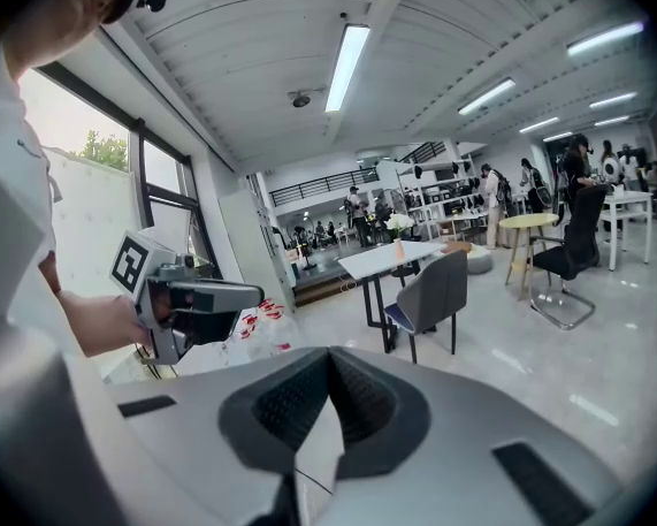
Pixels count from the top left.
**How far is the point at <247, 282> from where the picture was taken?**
2.05 metres.

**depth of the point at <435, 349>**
1.14 metres.

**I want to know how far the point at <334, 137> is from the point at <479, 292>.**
3.28 metres.

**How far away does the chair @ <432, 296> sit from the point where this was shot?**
0.75 metres.

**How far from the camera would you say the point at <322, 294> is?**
2.93 metres.

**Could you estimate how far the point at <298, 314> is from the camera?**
2.55 metres.

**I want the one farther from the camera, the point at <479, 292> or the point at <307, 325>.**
The point at <307, 325>.

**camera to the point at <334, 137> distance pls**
2.74 metres.

